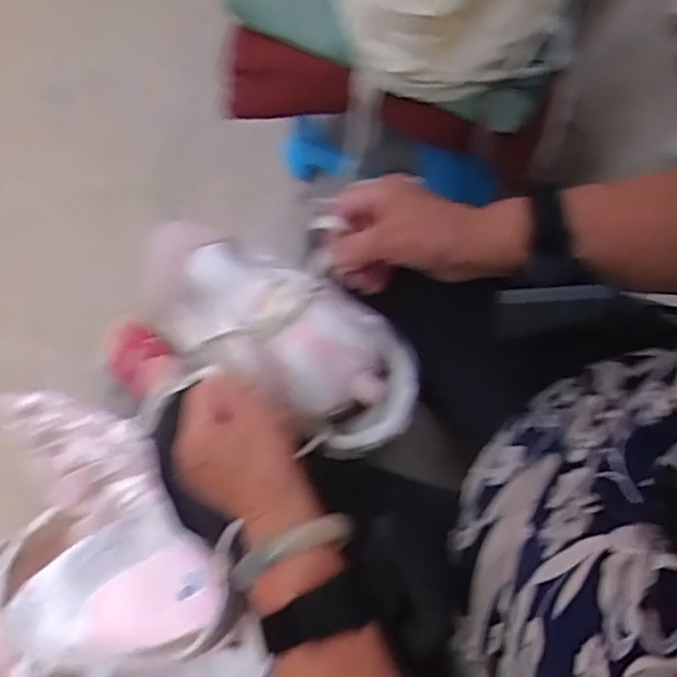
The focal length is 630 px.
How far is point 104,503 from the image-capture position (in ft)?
2.311

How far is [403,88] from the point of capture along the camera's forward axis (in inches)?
23.58

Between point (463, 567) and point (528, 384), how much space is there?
0.516 ft

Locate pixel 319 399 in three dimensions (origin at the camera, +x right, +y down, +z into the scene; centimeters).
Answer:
(-1.4, 4.5, 46.4)

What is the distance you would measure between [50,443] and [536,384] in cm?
54.2

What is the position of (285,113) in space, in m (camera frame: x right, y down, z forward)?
(-0.060, -0.255, 0.712)

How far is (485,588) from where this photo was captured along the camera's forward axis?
37.9 centimetres

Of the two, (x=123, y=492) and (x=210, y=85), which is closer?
(x=123, y=492)

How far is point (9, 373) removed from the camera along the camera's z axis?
3.074 feet

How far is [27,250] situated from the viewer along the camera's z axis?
0.877 meters

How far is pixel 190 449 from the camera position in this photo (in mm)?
377

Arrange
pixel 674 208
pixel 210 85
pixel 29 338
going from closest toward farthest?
pixel 674 208, pixel 29 338, pixel 210 85

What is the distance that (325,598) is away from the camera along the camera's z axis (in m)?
0.326

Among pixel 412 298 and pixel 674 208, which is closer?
pixel 674 208

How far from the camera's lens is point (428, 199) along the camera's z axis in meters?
0.418

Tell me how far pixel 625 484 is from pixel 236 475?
20.9 centimetres

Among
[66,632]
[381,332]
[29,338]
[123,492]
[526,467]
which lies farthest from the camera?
[29,338]

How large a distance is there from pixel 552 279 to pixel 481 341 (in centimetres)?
9.8

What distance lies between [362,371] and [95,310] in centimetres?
58.2

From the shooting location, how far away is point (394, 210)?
42.4cm

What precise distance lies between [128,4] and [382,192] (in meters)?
0.910

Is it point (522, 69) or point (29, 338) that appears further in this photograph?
point (29, 338)

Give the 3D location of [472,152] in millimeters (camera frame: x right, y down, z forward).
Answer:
(143, -199, 672)
